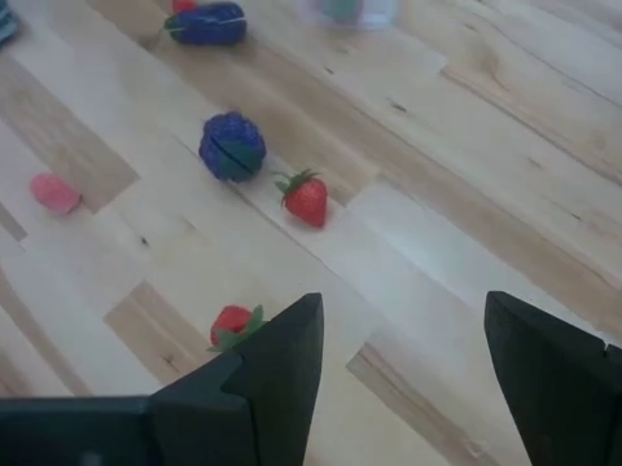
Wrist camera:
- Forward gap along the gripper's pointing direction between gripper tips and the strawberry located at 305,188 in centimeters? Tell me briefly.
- 20.3 cm or so.
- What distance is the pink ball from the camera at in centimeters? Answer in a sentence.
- It's 31.8 cm away.
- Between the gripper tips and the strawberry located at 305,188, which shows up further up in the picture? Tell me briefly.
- The strawberry located at 305,188 is further up in the picture.
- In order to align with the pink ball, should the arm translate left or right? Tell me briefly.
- Left!
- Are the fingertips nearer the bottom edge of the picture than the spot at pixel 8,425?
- No.
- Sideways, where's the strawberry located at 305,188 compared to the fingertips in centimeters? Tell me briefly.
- Roughly 5.5 cm left for the strawberry located at 305,188.
